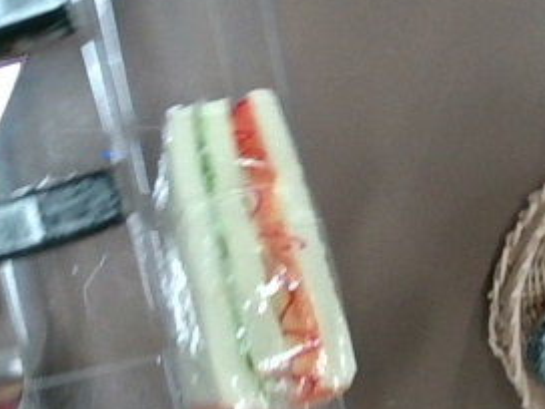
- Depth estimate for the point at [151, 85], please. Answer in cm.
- Maybe 48.3 centimetres.
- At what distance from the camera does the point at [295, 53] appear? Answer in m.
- 0.497 metres.
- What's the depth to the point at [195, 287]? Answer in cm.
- I'd say 28.3 centimetres.
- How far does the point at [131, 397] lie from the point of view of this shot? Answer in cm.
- It's 49.3 centimetres away.
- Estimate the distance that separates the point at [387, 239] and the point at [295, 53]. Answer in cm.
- roughly 13.6 centimetres
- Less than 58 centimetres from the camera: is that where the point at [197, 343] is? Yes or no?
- yes
